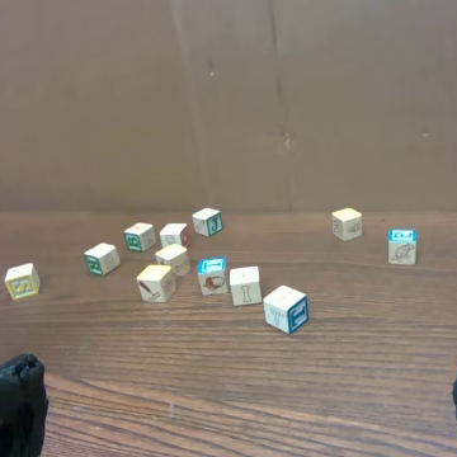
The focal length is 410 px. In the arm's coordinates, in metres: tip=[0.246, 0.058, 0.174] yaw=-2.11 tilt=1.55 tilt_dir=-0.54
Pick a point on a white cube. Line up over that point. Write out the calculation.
White cube: at (244, 277)
Spot straight below the gripper: below the picture
Offset right in the picture ≈ -0.037 m
Offset up in the picture ≈ 0.299 m
Picture right, in the arm's axes = (cos(yaw), sin(yaw)) = (cos(-2.11), sin(-2.11)) = (-0.513, -0.858)
Picture up, in the arm's axes = (-sin(yaw), cos(yaw)) = (0.858, -0.513)
Move = offset right × picture right + offset up × picture up = -0.037 × (-0.513, -0.858) + 0.299 × (0.858, -0.513) = (0.276, -0.122) m
Goal = tip + move = (0.246, 0.058) + (0.276, -0.122) = (0.522, -0.064) m
Length of the move = √(0.276² + (-0.122)²) = 0.302 m
Already lined up (within 0.02 m)? 0.302 ≥ 0.02, so no
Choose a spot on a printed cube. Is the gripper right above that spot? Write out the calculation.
Printed cube: at (286, 300)
Spot straight below the gripper: below the picture
Offset right in the picture ≈ 0.005 m
Offset up in the picture ≈ 0.251 m
Picture right, in the arm's axes = (cos(yaw), sin(yaw)) = (cos(-2.11), sin(-2.11)) = (-0.513, -0.858)
Picture up, in the arm's axes = (-sin(yaw), cos(yaw)) = (0.858, -0.513)
Move = offset right × picture right + offset up × picture up = 0.005 × (-0.513, -0.858) + 0.251 × (0.858, -0.513) = (0.213, -0.133) m
Goal = tip + move = (0.246, 0.058) + (0.213, -0.133) = (0.459, -0.075) m
Length of the move = √(0.213² + (-0.133)²) = 0.251 m
Lined up (within 0.02 m)? 0.251 ≥ 0.02, so no
